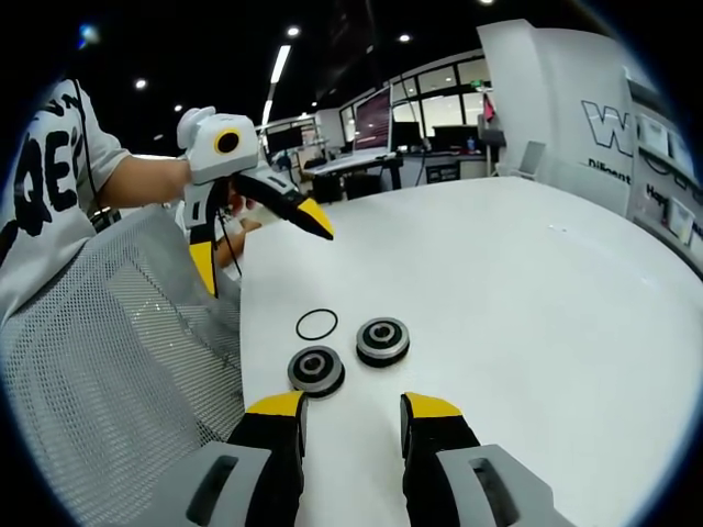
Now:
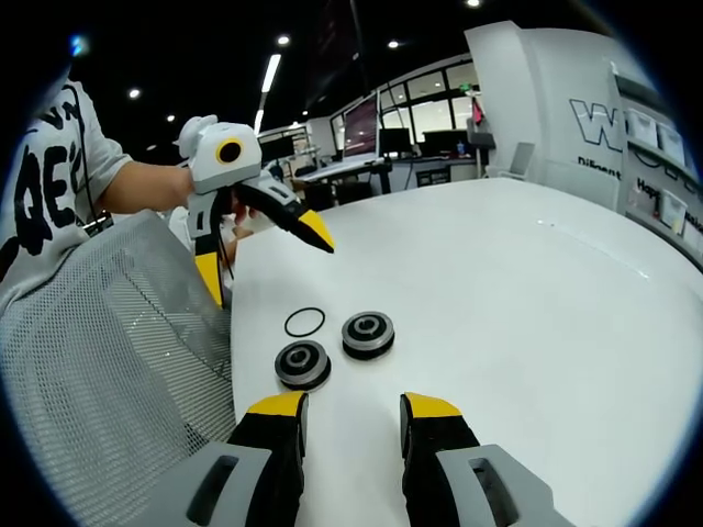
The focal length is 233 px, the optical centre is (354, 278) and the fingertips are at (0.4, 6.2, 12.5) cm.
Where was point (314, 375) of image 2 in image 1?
[329, 383]
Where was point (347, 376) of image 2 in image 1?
[361, 383]
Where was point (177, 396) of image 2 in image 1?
[186, 390]
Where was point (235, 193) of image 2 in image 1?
[232, 184]
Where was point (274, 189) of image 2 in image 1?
[272, 179]
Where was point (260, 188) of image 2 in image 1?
[258, 178]
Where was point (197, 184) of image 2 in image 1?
[194, 174]
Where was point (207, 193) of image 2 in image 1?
[204, 184]
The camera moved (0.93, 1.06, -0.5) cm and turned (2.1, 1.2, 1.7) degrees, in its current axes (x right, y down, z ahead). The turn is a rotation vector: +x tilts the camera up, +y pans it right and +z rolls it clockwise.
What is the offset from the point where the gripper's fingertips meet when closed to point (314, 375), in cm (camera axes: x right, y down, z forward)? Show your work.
Match in image 1: (329, 383)
Lens distortion: small
Without the rotation = (329, 383) rotated by (-2.1, -1.2, -1.7) degrees = (327, 395)
Shift in y = 395 − 375 = 20 px
Pixels from centre = 395 − 278 = 117 px
Depth = (focal length × move down − pixels from centre × move ahead) ÷ shift = (233 × 1.06 − 117 × (-0.5)) ÷ 20 = (246.98 − (-58.5)) ÷ 20 = 305.48 ÷ 20 = 15.3 cm
Right of the camera ≈ -2.8 cm
Down from the camera ≈ 6.9 cm
From the fingertips = (right, down, depth) − fingertips = (-2.8, 6.9, 15.3) − (0.4, 6.2, 12.5) = (-3.2, 0.7, 2.8) cm
Would the fingertips close on that exact spot? no
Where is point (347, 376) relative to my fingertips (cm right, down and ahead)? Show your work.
Match in image 1: (361, 383)
Lens distortion: too large to triangulate
Depth by eye ≈ 16.6 cm
Right of the camera ≈ -0.6 cm
Down from the camera ≈ 7.4 cm
From the fingertips = (right, down, depth) − fingertips = (-0.6, 7.4, 16.6) − (0.4, 6.2, 12.5) = (-1.0, 1.2, 4.1) cm
Would the fingertips close on that exact spot? no
